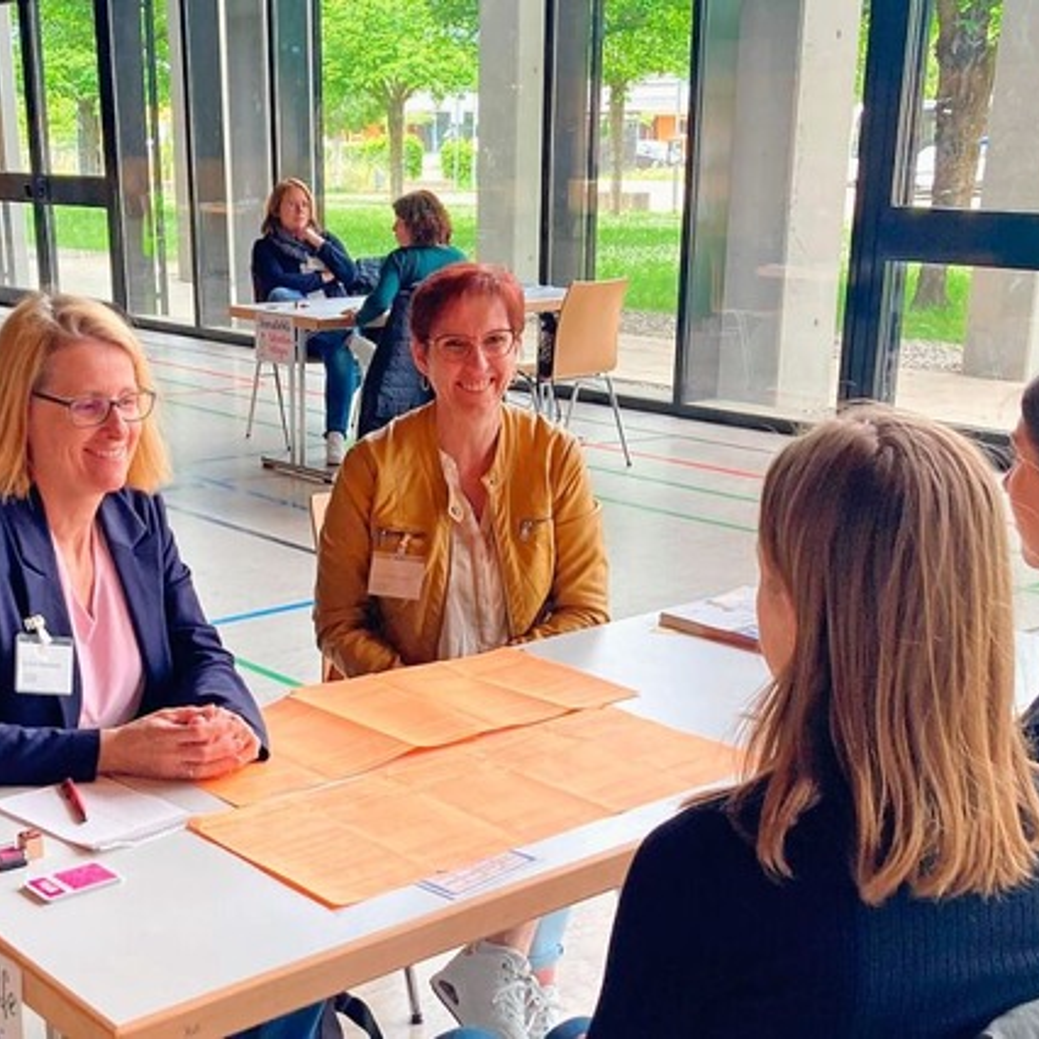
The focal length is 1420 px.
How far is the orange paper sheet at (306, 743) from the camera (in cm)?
184.7
